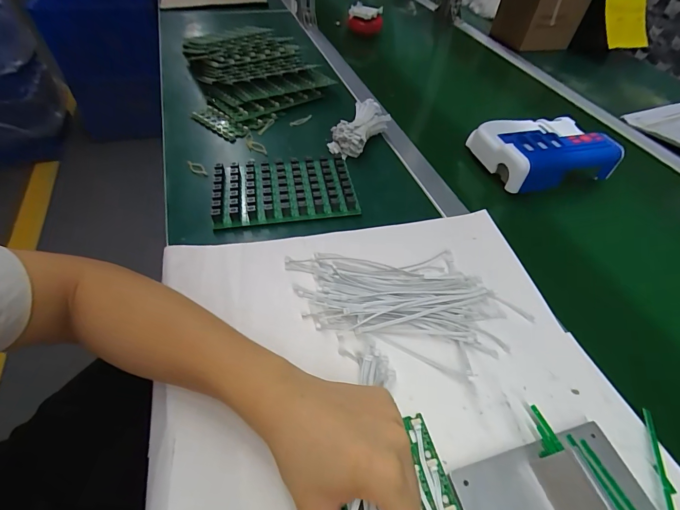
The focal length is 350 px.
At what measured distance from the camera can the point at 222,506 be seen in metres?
0.258

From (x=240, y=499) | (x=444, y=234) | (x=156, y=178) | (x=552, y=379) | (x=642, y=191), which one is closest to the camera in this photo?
(x=240, y=499)

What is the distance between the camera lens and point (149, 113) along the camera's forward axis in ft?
4.925

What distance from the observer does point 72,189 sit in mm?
1710

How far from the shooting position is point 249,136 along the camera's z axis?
0.576 m

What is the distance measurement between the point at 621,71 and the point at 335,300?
40.83 inches

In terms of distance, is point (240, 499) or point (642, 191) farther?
point (642, 191)

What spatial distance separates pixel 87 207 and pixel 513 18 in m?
1.934

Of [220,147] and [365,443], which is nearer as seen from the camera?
[365,443]

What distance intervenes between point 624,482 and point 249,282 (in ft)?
1.232

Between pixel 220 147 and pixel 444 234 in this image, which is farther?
pixel 220 147

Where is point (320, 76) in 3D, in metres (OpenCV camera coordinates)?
(-0.038, -0.348, 0.675)

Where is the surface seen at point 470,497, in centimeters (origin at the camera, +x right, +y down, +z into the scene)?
(9.8, 18.2, 26.0)

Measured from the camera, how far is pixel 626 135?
65.5cm

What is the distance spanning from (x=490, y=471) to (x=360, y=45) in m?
1.052

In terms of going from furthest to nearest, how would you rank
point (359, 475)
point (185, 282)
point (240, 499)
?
1. point (185, 282)
2. point (240, 499)
3. point (359, 475)

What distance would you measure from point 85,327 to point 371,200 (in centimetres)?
34.7

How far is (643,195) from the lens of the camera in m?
0.620

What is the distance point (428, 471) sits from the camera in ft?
0.892

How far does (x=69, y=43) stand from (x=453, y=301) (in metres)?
1.903

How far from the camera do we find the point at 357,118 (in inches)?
22.06

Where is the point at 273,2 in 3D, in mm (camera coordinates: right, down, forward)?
(-205, -786, 1079)

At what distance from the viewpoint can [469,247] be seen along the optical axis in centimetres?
42.8
